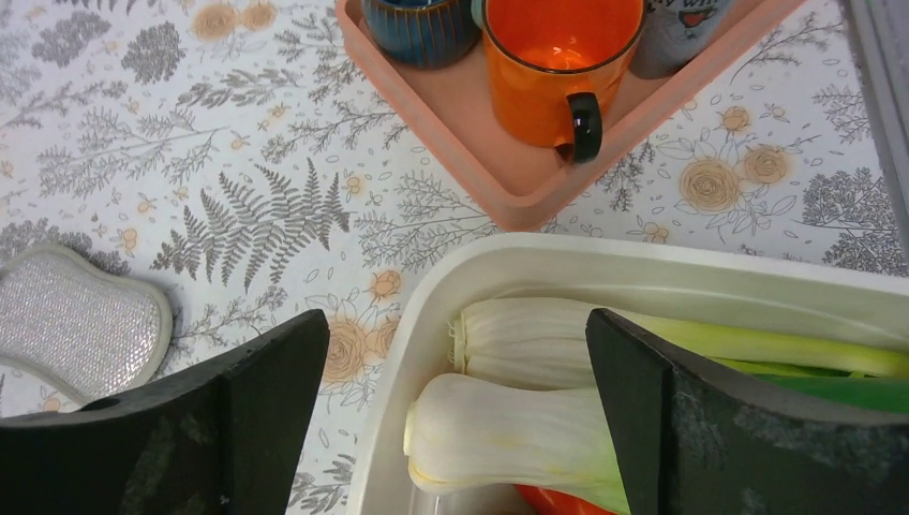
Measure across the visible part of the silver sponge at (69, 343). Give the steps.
Real span ≈ 8.6 cm
Edge pixels: (51, 386), (101, 270)
Span in the image = √((101 - 51)² + (386 - 270)²) = 126 px
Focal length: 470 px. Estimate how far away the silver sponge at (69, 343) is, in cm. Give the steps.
Depth = focal length × real span / span in the image = 470 × 8.6 / 126 = 32.1 cm
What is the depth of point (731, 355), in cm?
26.0
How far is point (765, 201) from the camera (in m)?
0.31
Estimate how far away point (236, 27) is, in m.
0.40
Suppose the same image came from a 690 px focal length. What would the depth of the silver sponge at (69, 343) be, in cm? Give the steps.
Depth = focal length × real span / span in the image = 690 × 8.6 / 126 = 47.1 cm
